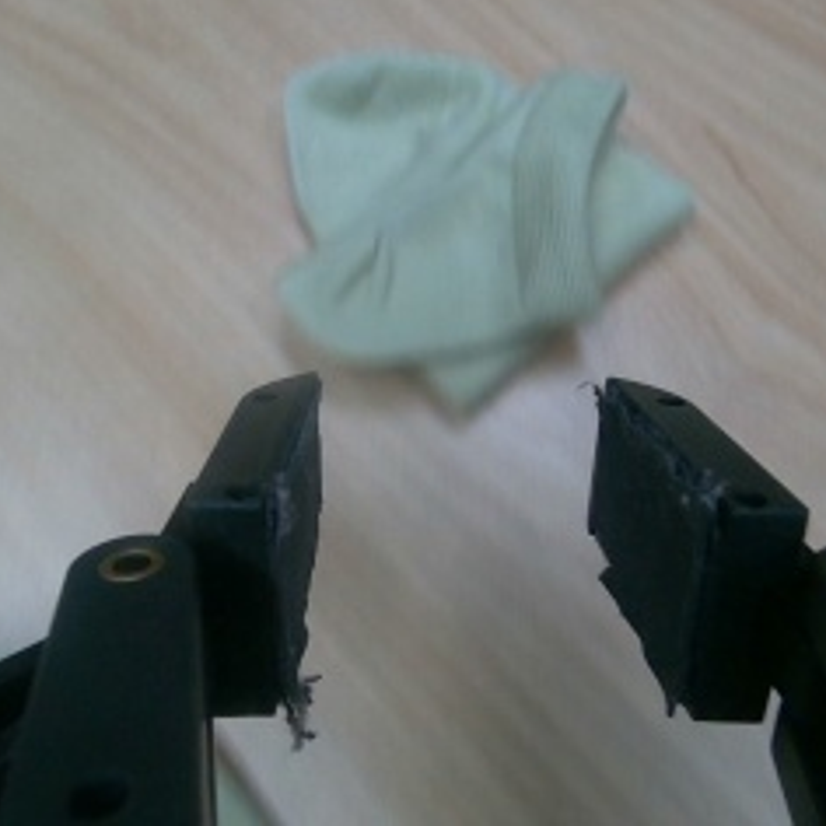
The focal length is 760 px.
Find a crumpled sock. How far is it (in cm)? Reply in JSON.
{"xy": [467, 222], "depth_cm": 18.1}
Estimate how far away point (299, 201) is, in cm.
19.7
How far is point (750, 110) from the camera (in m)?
0.203
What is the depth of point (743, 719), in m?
0.078
